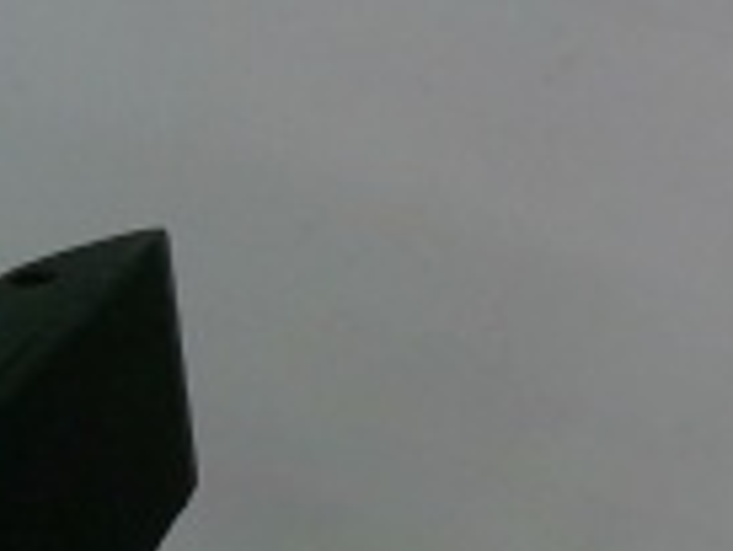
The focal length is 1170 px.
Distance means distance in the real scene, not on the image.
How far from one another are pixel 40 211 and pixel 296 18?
3.73 inches

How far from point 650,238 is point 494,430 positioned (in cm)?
7.8

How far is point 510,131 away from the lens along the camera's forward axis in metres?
0.353

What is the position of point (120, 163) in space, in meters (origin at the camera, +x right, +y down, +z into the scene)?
(-0.070, -0.034, 0.365)

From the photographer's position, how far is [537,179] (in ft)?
1.164

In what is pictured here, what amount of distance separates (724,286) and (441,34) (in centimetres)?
11.8

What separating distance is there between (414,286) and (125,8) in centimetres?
11.7

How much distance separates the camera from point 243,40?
355 mm

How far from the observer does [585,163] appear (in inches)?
13.88

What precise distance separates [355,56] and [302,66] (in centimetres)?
1.6

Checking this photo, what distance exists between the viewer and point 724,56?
342mm

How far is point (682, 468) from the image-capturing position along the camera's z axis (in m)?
0.368

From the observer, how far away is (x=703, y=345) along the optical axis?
1.181 feet

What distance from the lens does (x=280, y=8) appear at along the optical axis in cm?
35.2

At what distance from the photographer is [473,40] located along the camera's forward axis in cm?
34.9

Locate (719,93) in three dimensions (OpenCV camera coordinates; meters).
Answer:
(0.108, -0.056, 0.344)

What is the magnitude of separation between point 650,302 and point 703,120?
6.0 centimetres

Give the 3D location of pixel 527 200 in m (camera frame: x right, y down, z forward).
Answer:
(0.050, -0.023, 0.356)
